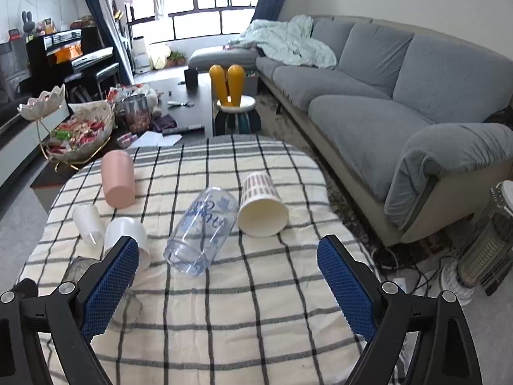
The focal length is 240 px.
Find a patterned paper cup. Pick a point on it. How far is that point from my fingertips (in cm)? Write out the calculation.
Where the fingertips would meet: pixel (230, 238), depth ≈ 12.9 cm
Patterned paper cup: pixel (264, 214), depth ≈ 33.5 cm
Ahead = object depth − fingertip depth = 33.5 − 12.9 = 20.6 cm
Right of the fingertips ≈ 5.0 cm
Down from the fingertips ≈ 2.3 cm
Straight-line distance = √(ahead² + right² + down²) = √(20.6² + 5.0² + 2.3²) = 21.3 cm
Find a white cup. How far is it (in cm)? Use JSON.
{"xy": [87, 220], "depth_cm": 34.3}
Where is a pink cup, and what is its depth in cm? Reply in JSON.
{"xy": [117, 165], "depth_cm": 43.0}
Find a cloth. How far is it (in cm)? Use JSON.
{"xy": [248, 333], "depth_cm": 23.5}
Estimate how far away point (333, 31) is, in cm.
181.7
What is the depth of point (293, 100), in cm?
131.3
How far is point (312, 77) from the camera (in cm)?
136.0
